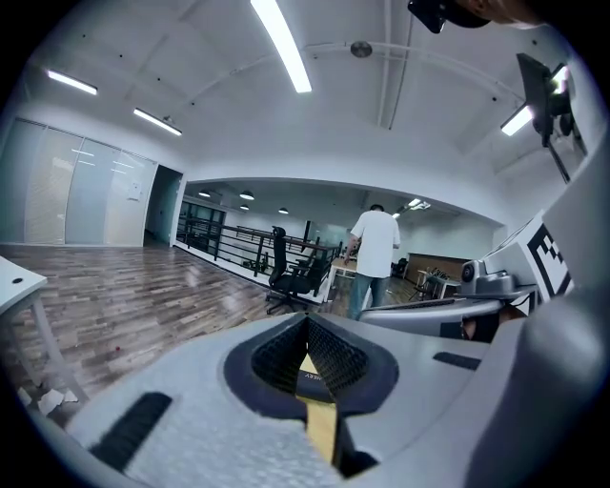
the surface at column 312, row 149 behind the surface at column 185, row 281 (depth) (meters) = 0.56
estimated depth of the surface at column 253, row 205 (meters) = 5.16
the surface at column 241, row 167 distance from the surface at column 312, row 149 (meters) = 1.73
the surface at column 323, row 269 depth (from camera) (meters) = 2.61
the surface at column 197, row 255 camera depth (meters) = 3.28
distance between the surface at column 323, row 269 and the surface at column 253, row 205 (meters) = 3.92
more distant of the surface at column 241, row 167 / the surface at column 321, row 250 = surface at column 241, row 167
